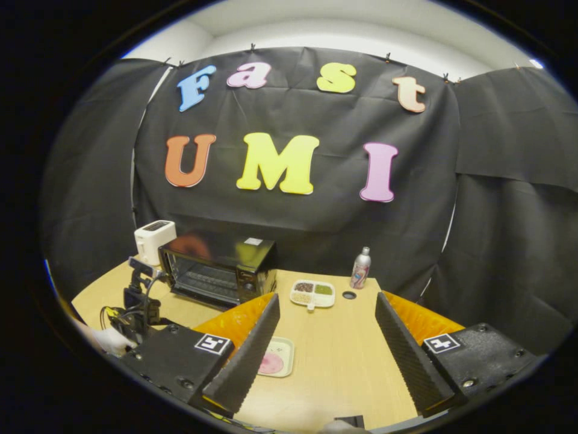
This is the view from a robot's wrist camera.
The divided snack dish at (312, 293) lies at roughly 621 millimetres from the camera.
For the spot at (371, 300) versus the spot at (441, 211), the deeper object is the spot at (441, 211).
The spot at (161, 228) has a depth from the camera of 724 millimetres.
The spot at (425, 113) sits 626 millimetres from the camera.
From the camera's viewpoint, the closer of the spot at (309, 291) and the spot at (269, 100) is the spot at (309, 291).
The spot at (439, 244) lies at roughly 707 millimetres from the camera.
